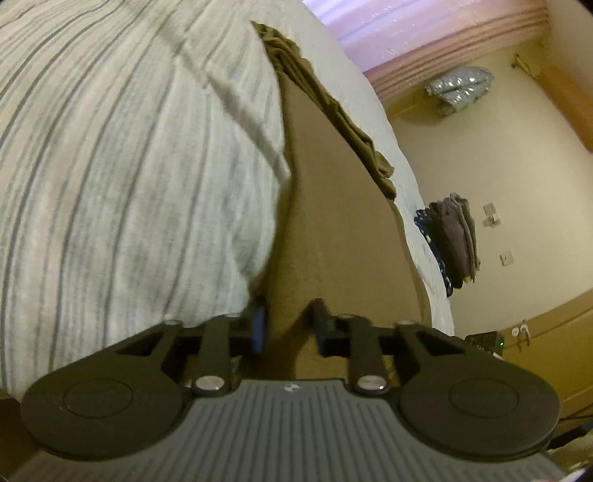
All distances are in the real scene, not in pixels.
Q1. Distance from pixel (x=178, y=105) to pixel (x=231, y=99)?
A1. 6.1 cm

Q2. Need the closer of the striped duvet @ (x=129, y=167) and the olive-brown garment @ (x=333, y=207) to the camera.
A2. The striped duvet

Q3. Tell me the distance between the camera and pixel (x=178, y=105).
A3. 11.4 cm

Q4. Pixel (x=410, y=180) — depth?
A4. 110.9 cm

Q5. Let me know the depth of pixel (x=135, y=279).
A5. 8.3 cm

